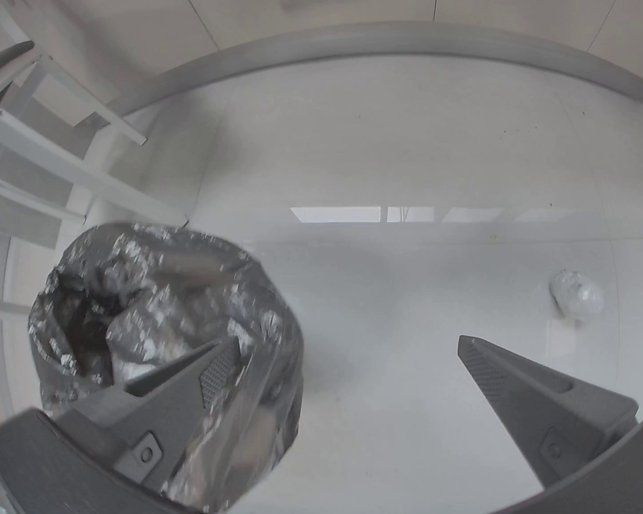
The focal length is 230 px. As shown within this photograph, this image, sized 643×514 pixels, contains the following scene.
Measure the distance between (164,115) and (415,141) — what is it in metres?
0.70

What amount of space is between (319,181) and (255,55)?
1.306 ft

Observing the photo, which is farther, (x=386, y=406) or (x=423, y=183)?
(x=423, y=183)

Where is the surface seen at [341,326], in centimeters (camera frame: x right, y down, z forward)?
(2.7, 10.0, 32.5)

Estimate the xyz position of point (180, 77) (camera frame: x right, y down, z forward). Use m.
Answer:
(-0.416, -0.488, 0.479)

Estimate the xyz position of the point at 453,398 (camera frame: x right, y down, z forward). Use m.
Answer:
(0.178, 0.206, 0.270)

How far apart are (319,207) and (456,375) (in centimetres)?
32.6

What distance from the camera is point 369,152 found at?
362 mm

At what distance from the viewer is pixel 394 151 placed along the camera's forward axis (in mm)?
352

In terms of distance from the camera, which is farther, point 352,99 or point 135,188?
point 135,188

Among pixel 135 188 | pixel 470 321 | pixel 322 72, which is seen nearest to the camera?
pixel 470 321

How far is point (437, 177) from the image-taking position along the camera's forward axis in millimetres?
327

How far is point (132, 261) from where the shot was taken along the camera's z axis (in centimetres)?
11.0

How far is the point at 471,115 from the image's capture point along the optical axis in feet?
1.08

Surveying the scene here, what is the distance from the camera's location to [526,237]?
27.7 cm

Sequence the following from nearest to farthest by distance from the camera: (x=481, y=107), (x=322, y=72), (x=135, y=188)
1. (x=481, y=107)
2. (x=322, y=72)
3. (x=135, y=188)

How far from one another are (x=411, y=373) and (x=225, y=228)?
377 mm

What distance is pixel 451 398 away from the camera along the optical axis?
271 mm

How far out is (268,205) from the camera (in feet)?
1.27

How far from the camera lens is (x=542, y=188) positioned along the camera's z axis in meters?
0.28

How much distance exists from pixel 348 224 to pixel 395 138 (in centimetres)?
18.0

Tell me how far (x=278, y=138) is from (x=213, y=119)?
0.697 ft

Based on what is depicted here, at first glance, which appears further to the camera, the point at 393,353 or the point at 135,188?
the point at 135,188
